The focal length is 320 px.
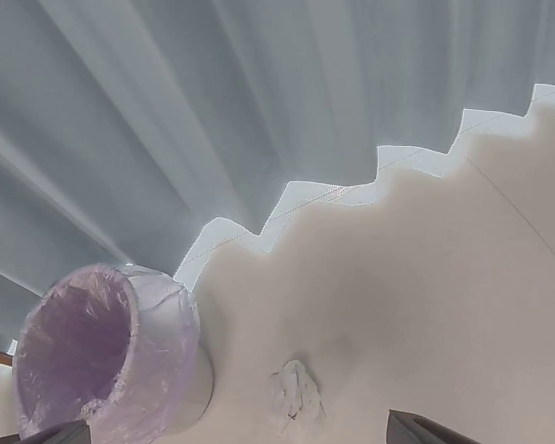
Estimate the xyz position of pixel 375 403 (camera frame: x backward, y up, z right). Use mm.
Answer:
(-411, -254, 146)

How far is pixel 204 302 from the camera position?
60.2 cm

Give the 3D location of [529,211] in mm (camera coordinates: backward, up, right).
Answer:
(-509, 31, 452)

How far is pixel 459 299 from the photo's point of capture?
1.522ft

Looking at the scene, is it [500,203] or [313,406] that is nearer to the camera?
[313,406]

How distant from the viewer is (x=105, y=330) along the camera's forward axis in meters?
0.424

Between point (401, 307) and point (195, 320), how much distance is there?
31.7cm

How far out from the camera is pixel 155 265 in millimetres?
573

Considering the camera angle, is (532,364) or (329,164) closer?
(532,364)

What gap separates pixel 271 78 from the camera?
480 millimetres

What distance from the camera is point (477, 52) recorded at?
528 mm

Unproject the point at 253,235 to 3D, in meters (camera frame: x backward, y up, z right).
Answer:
(-0.664, -0.027, -0.049)

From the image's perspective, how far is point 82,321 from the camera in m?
0.412

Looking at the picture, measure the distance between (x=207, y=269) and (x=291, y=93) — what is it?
1.222 feet

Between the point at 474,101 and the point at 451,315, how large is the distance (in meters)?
0.454

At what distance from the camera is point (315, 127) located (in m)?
0.535

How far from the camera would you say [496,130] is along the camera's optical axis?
25.09 inches

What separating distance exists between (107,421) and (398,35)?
63.2 centimetres

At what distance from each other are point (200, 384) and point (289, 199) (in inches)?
16.02

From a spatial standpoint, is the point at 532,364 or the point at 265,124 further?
the point at 265,124

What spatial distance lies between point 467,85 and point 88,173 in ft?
2.312
